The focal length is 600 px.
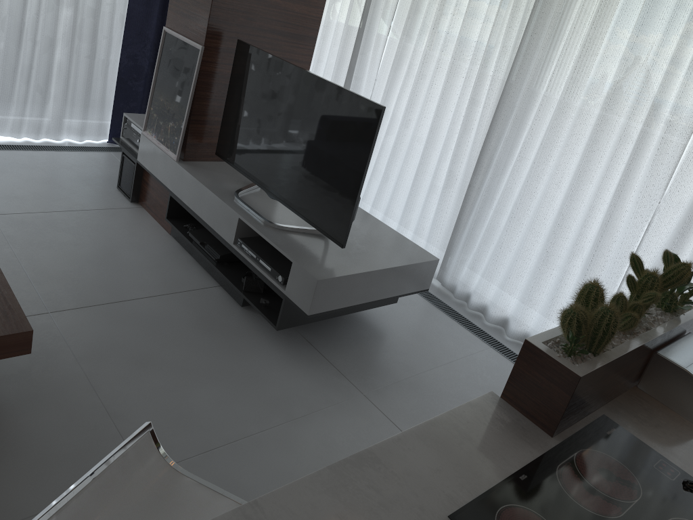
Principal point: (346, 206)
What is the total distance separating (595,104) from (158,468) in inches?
114

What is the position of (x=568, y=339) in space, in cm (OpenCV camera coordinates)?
(62, 37, 167)

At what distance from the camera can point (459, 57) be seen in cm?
391

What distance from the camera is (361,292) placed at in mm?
2922

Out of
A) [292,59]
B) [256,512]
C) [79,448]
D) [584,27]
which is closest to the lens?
[256,512]

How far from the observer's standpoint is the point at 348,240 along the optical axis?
3.17 metres

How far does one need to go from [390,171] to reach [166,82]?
5.55 feet

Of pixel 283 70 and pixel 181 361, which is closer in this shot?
pixel 181 361

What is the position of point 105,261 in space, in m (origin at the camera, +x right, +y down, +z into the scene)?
(-1.33, 0.30, 3.30)

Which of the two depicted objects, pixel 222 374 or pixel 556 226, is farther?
pixel 556 226

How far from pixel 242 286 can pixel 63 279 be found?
0.90m

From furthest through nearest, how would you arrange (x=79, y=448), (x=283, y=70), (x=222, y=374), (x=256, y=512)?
(x=283, y=70), (x=222, y=374), (x=79, y=448), (x=256, y=512)

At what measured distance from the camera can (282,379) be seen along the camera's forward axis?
2767 millimetres

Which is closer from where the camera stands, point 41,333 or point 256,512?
point 256,512

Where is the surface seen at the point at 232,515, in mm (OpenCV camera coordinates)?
(-217, 588, 1138)

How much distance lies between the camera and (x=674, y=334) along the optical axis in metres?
2.06

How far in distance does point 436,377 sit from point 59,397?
5.84 feet

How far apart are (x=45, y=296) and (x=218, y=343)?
0.86 m

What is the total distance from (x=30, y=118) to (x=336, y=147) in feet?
9.78

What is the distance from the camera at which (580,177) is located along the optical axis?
3.31m

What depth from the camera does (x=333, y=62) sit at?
191 inches

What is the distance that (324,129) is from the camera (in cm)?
290

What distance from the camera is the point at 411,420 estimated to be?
2.73 m
